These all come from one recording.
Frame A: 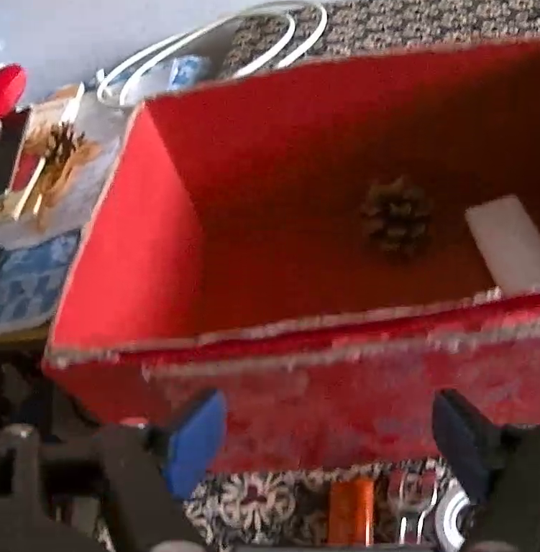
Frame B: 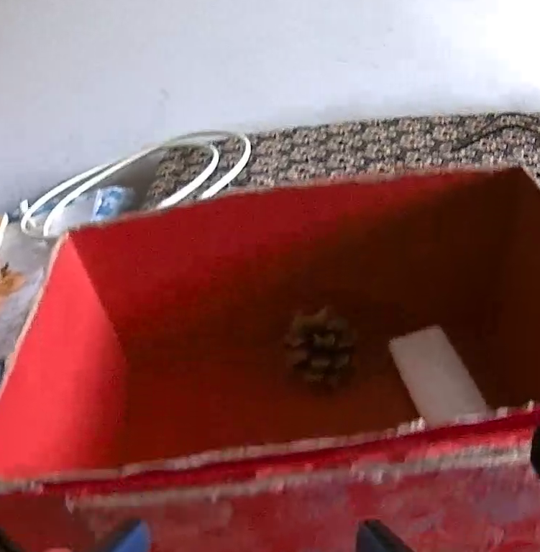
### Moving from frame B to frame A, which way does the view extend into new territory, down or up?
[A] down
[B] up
A

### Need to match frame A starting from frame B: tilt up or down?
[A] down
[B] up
A

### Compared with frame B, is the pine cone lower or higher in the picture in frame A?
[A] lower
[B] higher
B

